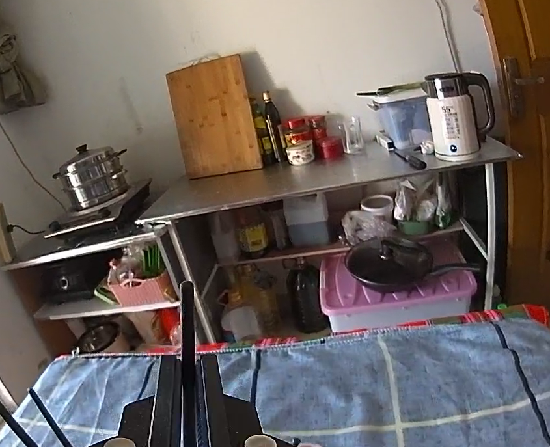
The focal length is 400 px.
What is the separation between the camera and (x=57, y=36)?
142.8 centimetres

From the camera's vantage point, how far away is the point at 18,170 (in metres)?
1.448

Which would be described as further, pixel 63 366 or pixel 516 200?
pixel 516 200

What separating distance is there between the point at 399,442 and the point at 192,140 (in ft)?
4.486

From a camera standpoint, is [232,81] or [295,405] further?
[232,81]

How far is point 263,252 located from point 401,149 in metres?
0.658

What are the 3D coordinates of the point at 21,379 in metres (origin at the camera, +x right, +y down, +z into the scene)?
(-1.010, 0.627, 1.296)

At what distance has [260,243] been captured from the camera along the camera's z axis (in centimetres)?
155.4

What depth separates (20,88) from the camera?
142.2 cm

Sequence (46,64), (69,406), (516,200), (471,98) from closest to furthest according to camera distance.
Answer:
(69,406) < (471,98) < (516,200) < (46,64)

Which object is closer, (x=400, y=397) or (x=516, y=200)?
(x=400, y=397)

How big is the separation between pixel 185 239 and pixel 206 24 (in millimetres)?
837

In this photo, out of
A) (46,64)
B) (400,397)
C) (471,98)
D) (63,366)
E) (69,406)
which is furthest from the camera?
(46,64)

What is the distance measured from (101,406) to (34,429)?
11.1 cm

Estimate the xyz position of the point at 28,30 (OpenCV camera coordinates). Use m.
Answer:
(-1.038, -0.921, 1.405)

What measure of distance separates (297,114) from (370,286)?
69.2cm

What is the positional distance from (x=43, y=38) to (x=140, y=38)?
0.474 m

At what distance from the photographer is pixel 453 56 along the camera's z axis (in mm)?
1360

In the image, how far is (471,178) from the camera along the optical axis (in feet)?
4.490

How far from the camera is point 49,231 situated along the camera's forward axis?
1281 mm

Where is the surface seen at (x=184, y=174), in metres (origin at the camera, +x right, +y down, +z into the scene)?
(-0.372, -0.210, 1.639)

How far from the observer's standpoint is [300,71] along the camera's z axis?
1.447 m

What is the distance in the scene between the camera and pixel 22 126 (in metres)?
1.515
